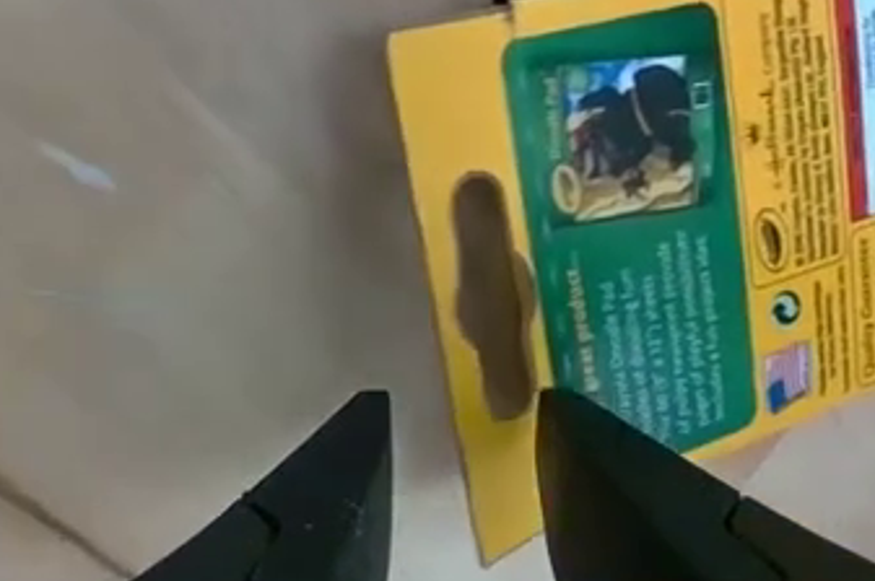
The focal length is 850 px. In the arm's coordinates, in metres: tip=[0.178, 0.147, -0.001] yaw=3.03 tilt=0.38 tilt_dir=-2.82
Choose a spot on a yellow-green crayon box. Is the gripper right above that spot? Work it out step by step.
Yellow-green crayon box: pixel (746, 195)
Going straight down, the gripper lands at: (481, 433)
Gap right in the picture ≈ 0.041 m
Gap up in the picture ≈ 0.030 m
Picture right, in the arm's axes = (cos(yaw), sin(yaw)) = (cos(3.03), sin(3.03)) = (-0.994, 0.111)
Picture up, in the arm's axes = (-sin(yaw), cos(yaw)) = (-0.111, -0.994)
Move = gap right · picture right + gap up · picture up = 0.041 · (-0.994, 0.111) + 0.030 · (-0.111, -0.994) = (-0.044, -0.025) m
Goal = tip + move = (0.178, 0.147) + (-0.044, -0.025) = (0.134, 0.122) m
Length of the move = √((-0.044)² + (-0.025)²) = 0.051 m
Lined up (within 0.02 m)? 0.051 ≥ 0.02, so no
